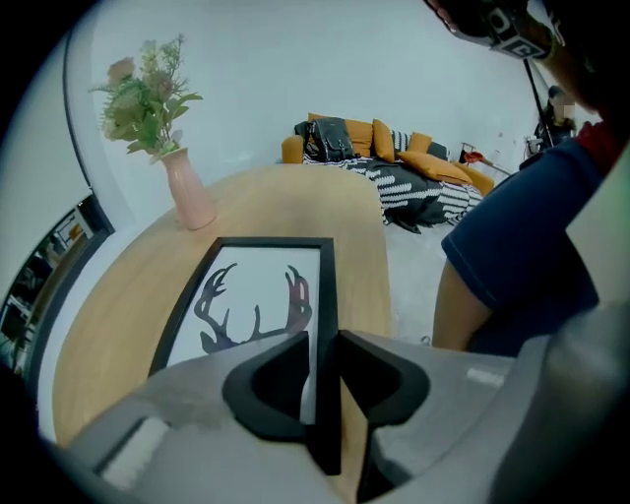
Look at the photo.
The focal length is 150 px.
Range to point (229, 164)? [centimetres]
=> 112.5 centimeters
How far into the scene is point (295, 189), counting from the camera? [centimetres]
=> 28.1 centimeters
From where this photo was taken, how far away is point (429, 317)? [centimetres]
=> 55.3 centimeters
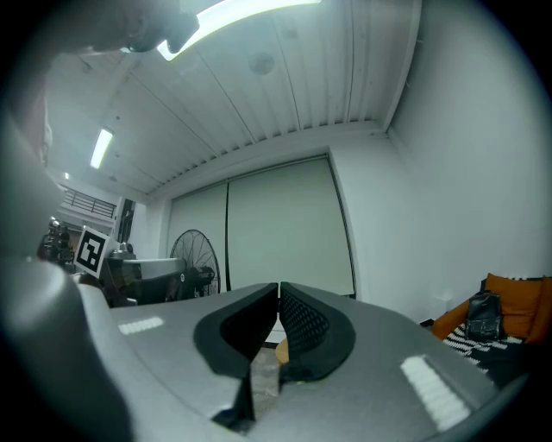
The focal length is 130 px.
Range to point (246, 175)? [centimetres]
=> 211.7 centimeters
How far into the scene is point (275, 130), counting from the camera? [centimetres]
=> 168.5 centimeters
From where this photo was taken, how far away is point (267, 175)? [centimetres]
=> 200.6 centimeters
